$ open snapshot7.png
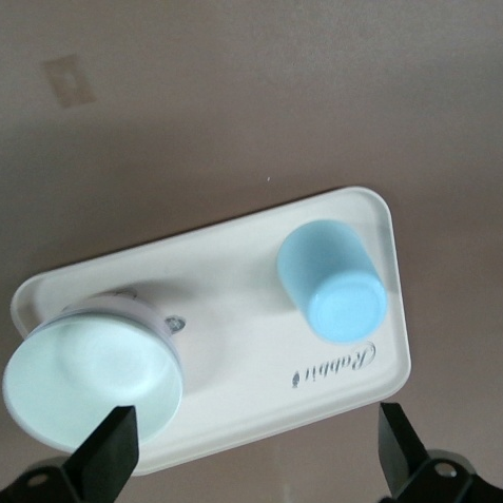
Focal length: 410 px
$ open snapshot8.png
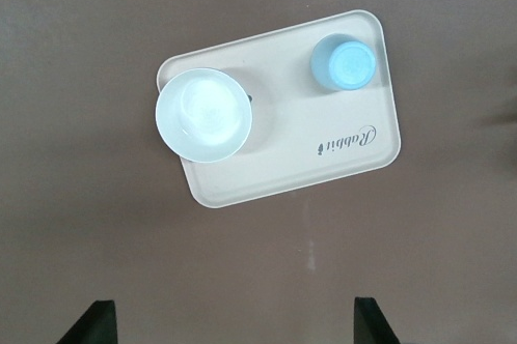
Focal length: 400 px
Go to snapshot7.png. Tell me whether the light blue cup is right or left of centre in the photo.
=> right
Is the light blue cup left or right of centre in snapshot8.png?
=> right
